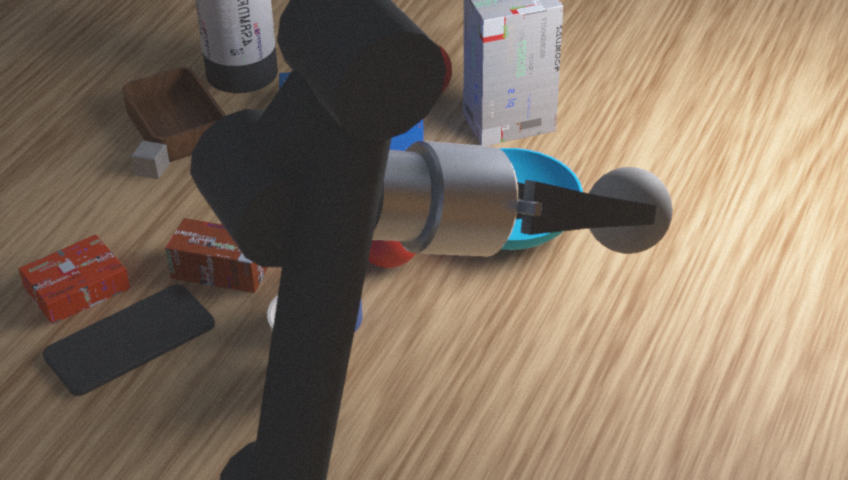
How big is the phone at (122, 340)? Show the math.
Physical size: about 15.6 cm
Endpoints: (56, 374), (199, 303)
Size in the image = sqrt((199 - 56)^2 + (374 - 303)^2) = 160 px
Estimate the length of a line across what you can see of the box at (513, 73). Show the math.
Physical size: about 10.8 cm
Endpoints: (463, 73), (558, 73)
Size in the image = 558 - 463 = 95 px
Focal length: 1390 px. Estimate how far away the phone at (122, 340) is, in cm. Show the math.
Distance from the camera = focal length * physical size / size in the image = 1390 * 15.6 / 160 = 135.5 cm
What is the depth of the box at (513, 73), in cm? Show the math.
Distance from the camera = focal length * physical size / size in the image = 1390 * 10.8 / 95 = 158.0 cm
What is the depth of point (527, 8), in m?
1.490
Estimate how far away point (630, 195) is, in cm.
103.2
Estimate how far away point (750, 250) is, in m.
1.443
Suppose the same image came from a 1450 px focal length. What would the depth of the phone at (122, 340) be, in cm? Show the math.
Distance from the camera = focal length * physical size / size in the image = 1450 * 15.6 / 160 = 141.4 cm
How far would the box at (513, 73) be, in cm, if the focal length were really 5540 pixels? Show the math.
Distance from the camera = focal length * physical size / size in the image = 5540 * 10.8 / 95 = 629.8 cm
